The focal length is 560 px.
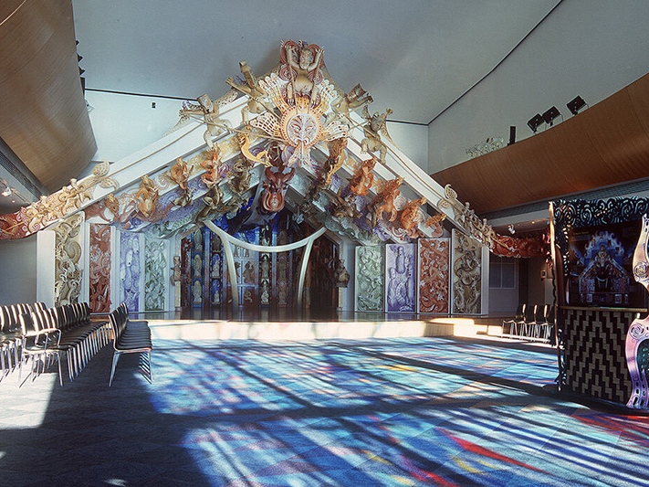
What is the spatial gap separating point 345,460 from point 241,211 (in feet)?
54.4

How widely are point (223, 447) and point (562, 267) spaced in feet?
14.3

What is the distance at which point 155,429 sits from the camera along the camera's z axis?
4891 millimetres

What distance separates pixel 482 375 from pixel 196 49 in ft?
41.9

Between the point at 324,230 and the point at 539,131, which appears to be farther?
the point at 324,230

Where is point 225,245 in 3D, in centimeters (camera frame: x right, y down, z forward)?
(-321, 6, 1805)

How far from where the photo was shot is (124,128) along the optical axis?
18.5 m

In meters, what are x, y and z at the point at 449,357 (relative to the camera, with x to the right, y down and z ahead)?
(2.18, 1.99, 9.66)

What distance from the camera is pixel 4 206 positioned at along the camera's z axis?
1478cm

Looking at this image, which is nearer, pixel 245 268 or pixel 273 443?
pixel 273 443

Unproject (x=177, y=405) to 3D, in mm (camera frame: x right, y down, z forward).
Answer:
(-1535, 1688, 5853)

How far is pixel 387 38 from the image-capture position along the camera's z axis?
15498mm

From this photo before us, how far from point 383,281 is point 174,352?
30.3ft

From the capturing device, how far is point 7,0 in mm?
6739

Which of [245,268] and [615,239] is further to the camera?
[245,268]

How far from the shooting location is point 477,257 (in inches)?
652

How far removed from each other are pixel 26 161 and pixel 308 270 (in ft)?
38.9

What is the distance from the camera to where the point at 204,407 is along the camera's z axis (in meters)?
5.75

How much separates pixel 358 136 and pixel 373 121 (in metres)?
0.62

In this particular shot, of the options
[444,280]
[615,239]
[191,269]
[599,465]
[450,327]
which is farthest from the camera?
[191,269]

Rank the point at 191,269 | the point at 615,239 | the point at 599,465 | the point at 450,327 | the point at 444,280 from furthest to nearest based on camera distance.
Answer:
the point at 191,269 > the point at 444,280 > the point at 450,327 > the point at 615,239 > the point at 599,465

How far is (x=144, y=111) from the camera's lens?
18.7 m

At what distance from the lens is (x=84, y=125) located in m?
14.3
